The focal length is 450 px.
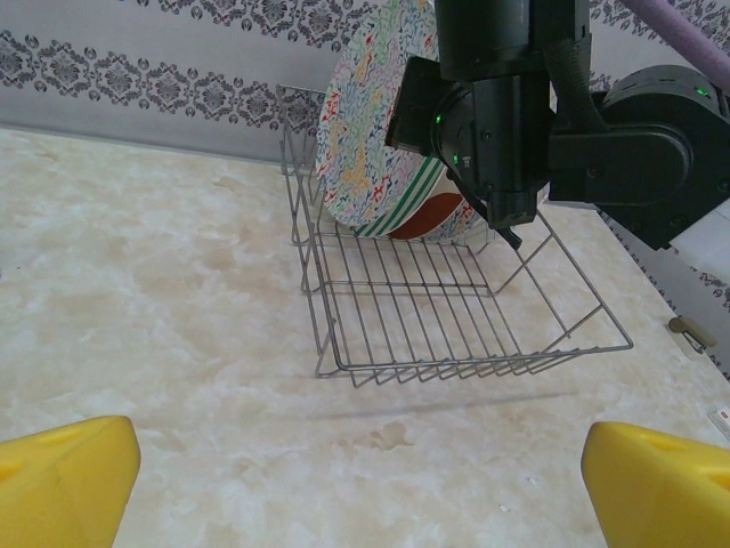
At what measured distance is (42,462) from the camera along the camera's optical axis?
0.070 meters

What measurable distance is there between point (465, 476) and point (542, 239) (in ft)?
1.570

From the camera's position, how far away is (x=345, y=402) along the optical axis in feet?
1.501

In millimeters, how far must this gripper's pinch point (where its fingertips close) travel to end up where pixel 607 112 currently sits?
185

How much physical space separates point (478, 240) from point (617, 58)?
15.23 inches

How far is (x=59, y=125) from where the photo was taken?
1.972 feet

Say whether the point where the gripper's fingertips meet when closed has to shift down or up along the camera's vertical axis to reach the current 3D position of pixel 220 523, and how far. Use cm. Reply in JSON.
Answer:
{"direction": "down", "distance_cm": 16.1}

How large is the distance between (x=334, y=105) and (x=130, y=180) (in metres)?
0.276

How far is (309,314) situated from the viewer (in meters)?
0.516

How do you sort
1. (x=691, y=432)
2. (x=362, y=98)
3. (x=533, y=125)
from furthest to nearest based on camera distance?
(x=691, y=432) > (x=362, y=98) > (x=533, y=125)

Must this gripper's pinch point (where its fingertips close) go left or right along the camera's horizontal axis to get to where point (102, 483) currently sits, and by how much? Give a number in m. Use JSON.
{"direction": "left", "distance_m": 0.048}

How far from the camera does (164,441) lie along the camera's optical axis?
14.95 inches

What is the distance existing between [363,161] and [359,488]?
1.152 ft

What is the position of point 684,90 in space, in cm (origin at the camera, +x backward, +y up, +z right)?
(-18.8, 7.9, 13.9)

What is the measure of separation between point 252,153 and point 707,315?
0.824 meters

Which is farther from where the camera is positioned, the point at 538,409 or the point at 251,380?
the point at 538,409

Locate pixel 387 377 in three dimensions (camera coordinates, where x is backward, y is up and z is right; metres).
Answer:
(-0.494, -0.109, 0.033)

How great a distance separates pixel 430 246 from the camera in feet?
2.191

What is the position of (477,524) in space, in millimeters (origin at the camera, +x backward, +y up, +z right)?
(-417, -231, 112)

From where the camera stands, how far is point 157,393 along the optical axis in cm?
40.4

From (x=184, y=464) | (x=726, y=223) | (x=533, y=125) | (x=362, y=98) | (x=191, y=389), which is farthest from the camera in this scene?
(x=362, y=98)

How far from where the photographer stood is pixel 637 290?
0.771 metres

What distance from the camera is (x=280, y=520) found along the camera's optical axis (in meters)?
0.368

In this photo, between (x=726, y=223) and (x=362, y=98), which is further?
(x=362, y=98)

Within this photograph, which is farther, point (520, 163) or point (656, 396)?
point (656, 396)

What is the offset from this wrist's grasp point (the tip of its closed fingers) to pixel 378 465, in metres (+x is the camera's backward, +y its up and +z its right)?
(-0.331, -0.144, 0.019)

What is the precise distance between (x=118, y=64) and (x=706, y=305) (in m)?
0.997
